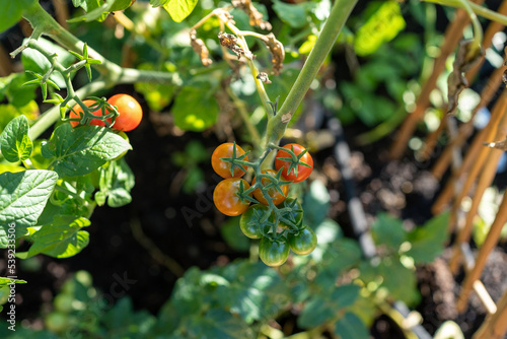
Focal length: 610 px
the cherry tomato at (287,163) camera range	39.1 centimetres
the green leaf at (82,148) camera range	39.0 centimetres
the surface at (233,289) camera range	55.2 centimetres
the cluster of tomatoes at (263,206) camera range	38.3 centimetres
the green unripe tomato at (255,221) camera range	37.8 centimetres
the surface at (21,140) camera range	38.5 centimetres
